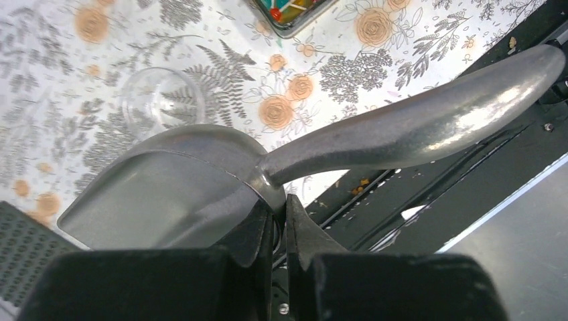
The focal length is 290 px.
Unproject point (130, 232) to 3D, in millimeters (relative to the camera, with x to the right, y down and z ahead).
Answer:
(-88, 39, 162)

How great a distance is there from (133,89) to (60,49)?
3.80 inches

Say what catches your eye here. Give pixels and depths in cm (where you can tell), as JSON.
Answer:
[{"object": "empty metal scoop", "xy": [201, 180], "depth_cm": 13.7}, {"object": "clear round jar", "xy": [163, 100]}]

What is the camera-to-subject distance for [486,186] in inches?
13.95

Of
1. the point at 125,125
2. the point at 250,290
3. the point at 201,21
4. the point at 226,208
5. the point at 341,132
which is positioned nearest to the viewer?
the point at 250,290

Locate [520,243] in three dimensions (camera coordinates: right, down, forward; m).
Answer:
(0.305, 0.103, 0.370)

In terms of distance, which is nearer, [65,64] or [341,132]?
[341,132]

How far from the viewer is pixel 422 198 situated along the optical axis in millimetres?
363

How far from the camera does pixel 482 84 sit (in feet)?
0.24

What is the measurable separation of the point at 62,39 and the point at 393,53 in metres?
0.39

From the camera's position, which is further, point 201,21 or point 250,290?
point 201,21

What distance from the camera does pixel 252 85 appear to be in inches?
13.48

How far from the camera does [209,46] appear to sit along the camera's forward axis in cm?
33.5

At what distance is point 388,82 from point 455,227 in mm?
204

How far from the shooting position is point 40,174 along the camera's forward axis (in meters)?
0.37

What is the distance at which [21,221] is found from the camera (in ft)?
1.25

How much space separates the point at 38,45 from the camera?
1.115ft

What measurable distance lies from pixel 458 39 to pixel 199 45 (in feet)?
0.98
